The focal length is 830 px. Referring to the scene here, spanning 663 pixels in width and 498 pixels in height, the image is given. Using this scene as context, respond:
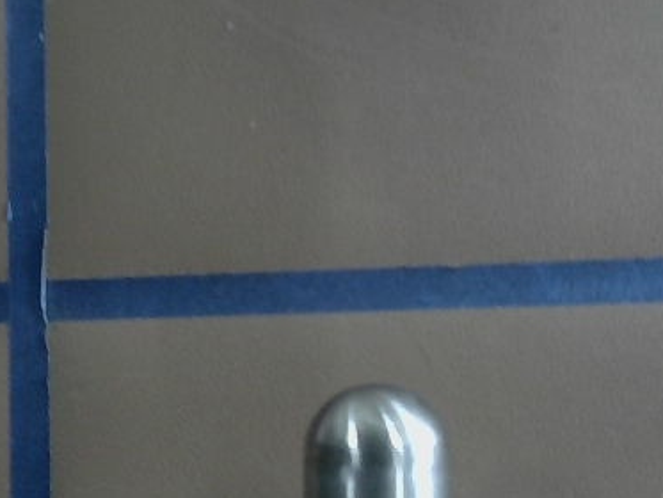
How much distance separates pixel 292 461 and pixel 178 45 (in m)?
0.100

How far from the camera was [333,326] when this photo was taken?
18.6 centimetres

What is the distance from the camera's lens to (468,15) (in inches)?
7.50

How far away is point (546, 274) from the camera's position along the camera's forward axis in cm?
18.2

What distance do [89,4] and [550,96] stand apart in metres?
0.109

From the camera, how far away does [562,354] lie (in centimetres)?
18.0

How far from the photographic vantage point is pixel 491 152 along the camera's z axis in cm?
18.7

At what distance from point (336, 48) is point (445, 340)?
0.071m

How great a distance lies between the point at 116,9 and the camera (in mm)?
199

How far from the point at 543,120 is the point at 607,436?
0.071 meters

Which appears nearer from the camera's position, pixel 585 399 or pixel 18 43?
pixel 585 399

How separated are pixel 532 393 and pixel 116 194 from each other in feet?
0.346

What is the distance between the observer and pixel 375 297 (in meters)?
0.186

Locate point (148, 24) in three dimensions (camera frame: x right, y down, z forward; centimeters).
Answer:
(-4.3, -5.3, 19.8)

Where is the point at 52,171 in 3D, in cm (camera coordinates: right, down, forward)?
(-6.6, -1.8, 19.7)

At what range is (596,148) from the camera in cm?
18.4

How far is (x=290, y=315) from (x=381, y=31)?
68 mm

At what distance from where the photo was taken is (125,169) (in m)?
0.195

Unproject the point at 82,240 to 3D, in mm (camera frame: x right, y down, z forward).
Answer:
(-59, -2, 194)
